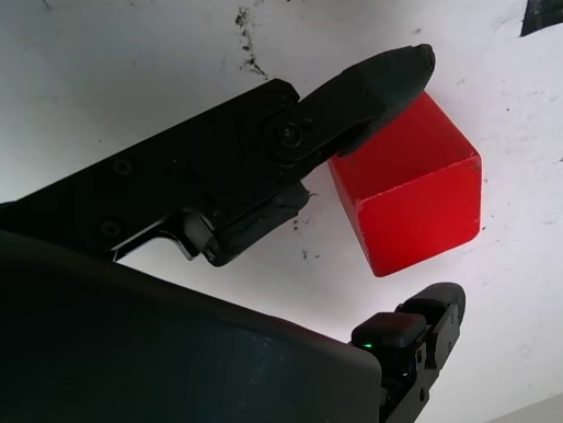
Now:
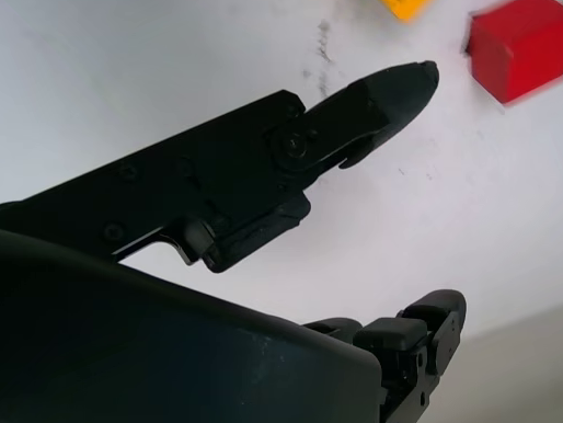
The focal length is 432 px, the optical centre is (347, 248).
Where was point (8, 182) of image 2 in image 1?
out of view
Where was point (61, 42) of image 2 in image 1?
out of view
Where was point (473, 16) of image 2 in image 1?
out of view
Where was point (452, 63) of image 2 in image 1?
[504, 52]
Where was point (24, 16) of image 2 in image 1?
out of view
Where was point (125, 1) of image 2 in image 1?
out of view
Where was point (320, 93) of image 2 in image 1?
hidden
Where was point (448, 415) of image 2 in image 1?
out of view
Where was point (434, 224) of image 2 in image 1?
[500, 283]
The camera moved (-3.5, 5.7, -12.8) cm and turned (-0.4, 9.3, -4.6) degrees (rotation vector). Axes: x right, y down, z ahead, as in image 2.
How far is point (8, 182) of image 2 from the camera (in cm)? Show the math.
Same point in image 1: out of view, so can't triangulate
Depth ≈ 26.5 cm
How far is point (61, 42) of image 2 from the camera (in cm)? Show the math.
Same point in image 1: out of view, so can't triangulate
Depth ≈ 21.8 cm
